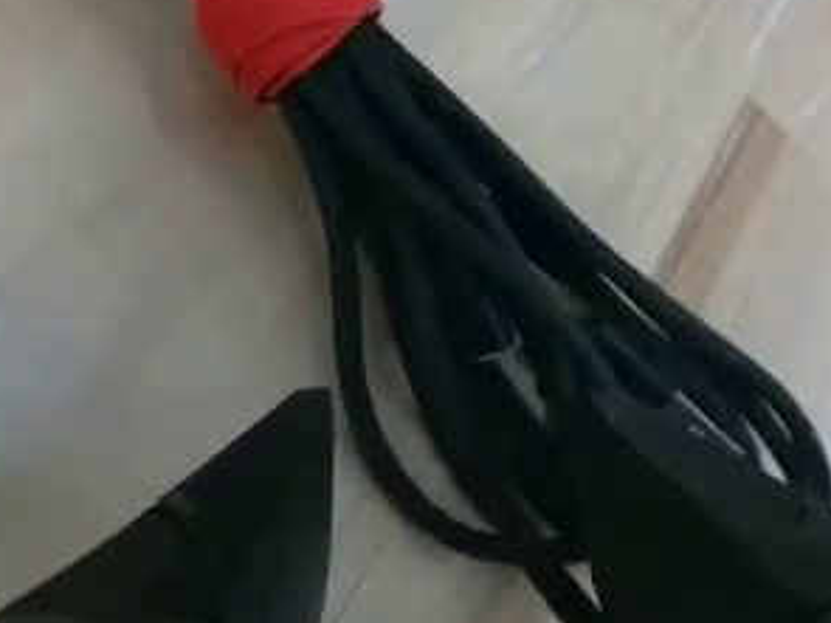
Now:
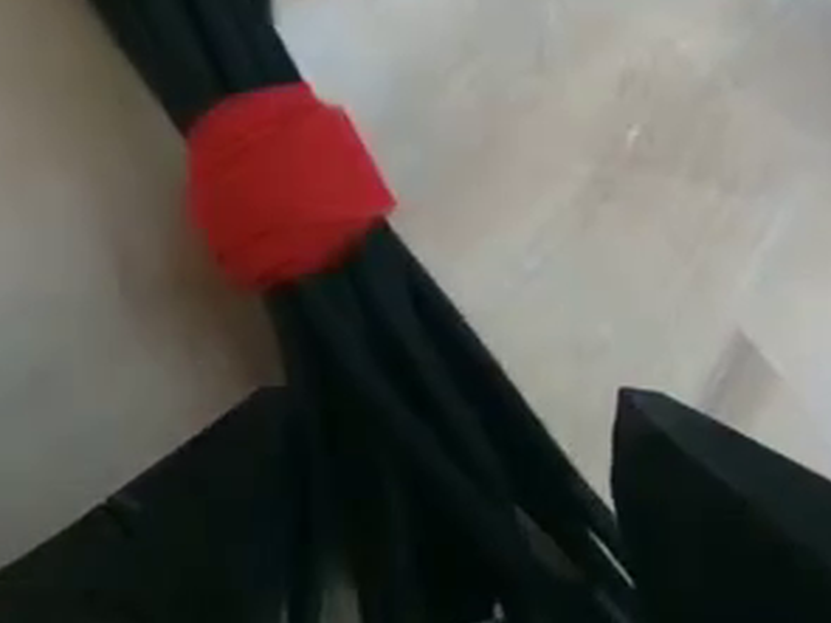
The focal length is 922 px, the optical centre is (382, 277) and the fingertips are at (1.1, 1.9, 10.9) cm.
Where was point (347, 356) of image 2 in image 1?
[354, 140]
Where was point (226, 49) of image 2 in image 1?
out of view
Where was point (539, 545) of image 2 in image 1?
[551, 290]
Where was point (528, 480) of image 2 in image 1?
[539, 247]
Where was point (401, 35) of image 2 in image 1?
out of view
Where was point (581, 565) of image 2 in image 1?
[591, 304]
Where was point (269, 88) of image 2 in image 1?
out of view
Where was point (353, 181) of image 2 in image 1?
out of view
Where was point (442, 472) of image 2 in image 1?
[458, 236]
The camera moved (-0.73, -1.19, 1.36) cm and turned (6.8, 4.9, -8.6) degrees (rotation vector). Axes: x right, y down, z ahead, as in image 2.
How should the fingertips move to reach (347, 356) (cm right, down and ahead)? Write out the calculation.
In image 1: (354, 140)
Lens distortion: small
Corrected for the turn = (354, 140) rotated by (-6.8, -4.9, 8.6) degrees = (288, 241)
Parallax in y = 241 − 356 = -115 px
Pixels from centre = 241 − 277 = -36 px
Depth = (focal length × move down − pixels from centre × move ahead) / parallax = (922 × (-1.19) − (-36) × 1.36) / (-115) = (-1097.18 − (-48.96)) / (-115) = -1048.22 / (-115) = 9.1 cm
Right of the camera = (x − centre x) × depth / focal length = (347 − 382) × 9.1 / 922 = -0.3 cm
Down from the camera = (y − centre y) × depth / focal length = (356 − 277) × 9.1 / 922 = 0.8 cm
From the fingertips = (right, down, depth) − fingertips = (-0.3, 0.8, 9.1) − (1.1, 1.9, 10.9) = (-1.4, -1.1, -1.8) cm
Between the fingers? maybe
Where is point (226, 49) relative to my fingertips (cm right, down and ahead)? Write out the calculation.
In image 1: out of view, so can't triangulate
Estimated depth ≈ 10.3 cm
Right of the camera = (x − centre x) × depth / focal length = (226 − 382) × 10.3 / 922 = -1.7 cm
Down from the camera = (y − centre y) × depth / focal length = (49 − 277) × 10.3 / 922 = -2.5 cm
From the fingertips = (right, down, depth) − fingertips = (-1.7, -2.5, 10.3) − (1.1, 1.9, 10.9) = (-2.8, -4.4, -0.6) cm
Between the fingers? no
